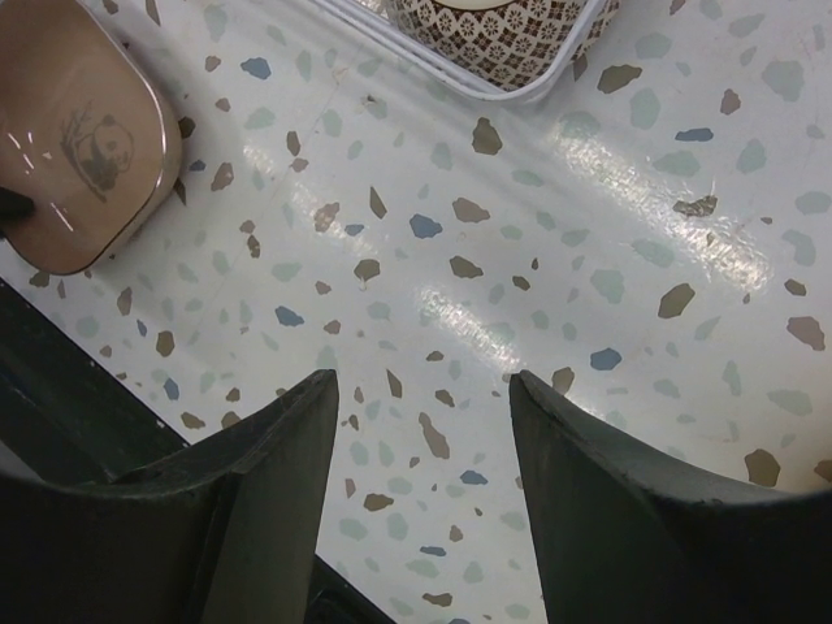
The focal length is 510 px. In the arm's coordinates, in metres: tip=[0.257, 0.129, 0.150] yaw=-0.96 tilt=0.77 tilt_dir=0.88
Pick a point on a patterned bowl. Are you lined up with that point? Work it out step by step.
Patterned bowl: at (507, 42)
Spot straight below the gripper: (488, 318)
Error right in the picture ≈ 0.014 m
Error up in the picture ≈ 0.122 m
Picture right, in the arm's axes = (cos(yaw), sin(yaw)) = (cos(-0.96), sin(-0.96)) = (0.574, -0.819)
Picture up, in the arm's axes = (-sin(yaw), cos(yaw)) = (0.819, 0.574)
Move = error right · picture right + error up · picture up = 0.014 · (0.574, -0.819) + 0.122 · (0.819, 0.574) = (0.108, 0.059) m
New position = tip + move = (0.257, 0.129) + (0.108, 0.059) = (0.365, 0.188) m
Distance to move = √(0.108² + 0.059²) = 0.123 m
Lined up (within 0.02 m)? 0.123 ≥ 0.02, so no
